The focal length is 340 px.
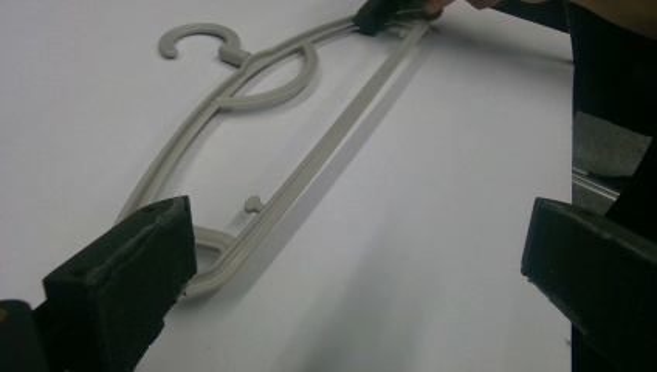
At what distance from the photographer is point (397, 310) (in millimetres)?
173

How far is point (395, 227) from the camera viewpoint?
0.205 metres

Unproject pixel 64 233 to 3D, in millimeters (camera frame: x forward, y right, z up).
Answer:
(171, -136, -24)

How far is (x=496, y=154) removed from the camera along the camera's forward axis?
0.853 feet

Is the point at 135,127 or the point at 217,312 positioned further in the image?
the point at 135,127

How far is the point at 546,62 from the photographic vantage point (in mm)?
362

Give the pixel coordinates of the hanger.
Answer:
(310, 163)

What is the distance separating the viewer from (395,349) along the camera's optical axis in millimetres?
161

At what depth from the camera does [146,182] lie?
0.641 ft

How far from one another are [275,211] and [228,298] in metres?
0.055

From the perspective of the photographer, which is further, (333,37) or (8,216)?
(333,37)

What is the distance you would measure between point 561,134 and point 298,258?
25.8 cm

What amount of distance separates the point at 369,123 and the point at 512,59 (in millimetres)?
208

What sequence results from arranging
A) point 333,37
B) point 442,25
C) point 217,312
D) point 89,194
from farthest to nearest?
point 442,25 → point 333,37 → point 89,194 → point 217,312

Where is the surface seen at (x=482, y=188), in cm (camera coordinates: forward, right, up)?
(23.6, 10.8, -0.1)

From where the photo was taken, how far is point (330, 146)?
0.779 ft

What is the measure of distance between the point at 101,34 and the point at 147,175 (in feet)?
0.562

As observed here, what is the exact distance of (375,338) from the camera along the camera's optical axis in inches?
6.41
